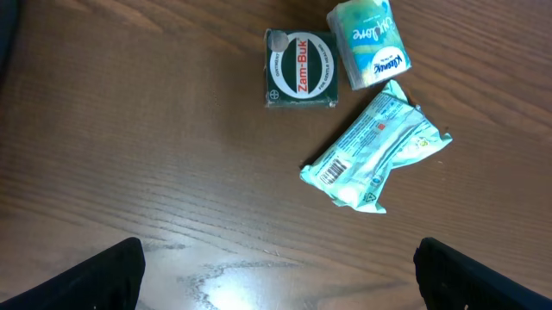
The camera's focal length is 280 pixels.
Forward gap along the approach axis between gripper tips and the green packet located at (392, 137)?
153 mm

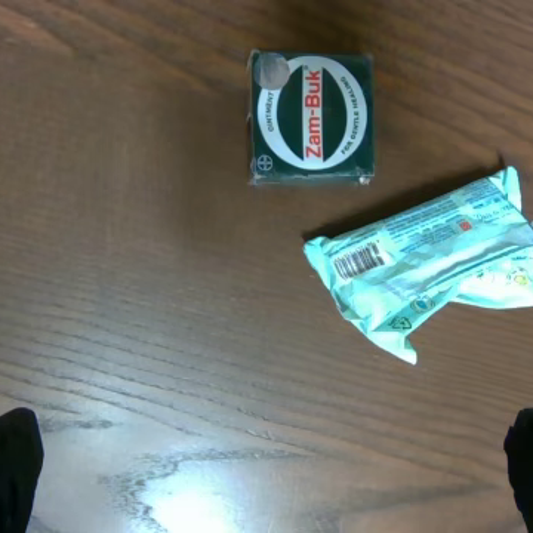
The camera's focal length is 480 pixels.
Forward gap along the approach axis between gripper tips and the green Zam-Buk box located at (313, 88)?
182 mm

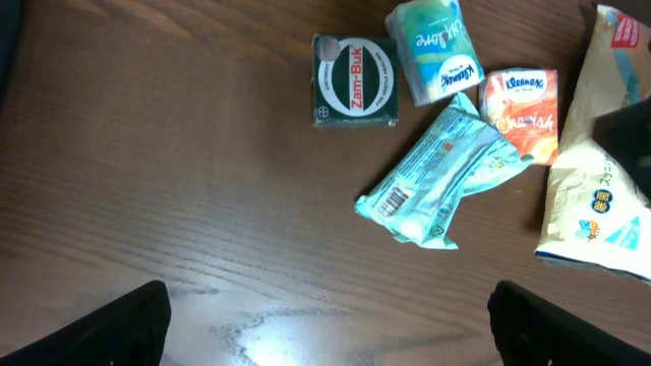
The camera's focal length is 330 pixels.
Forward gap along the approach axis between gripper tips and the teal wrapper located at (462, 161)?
153 mm

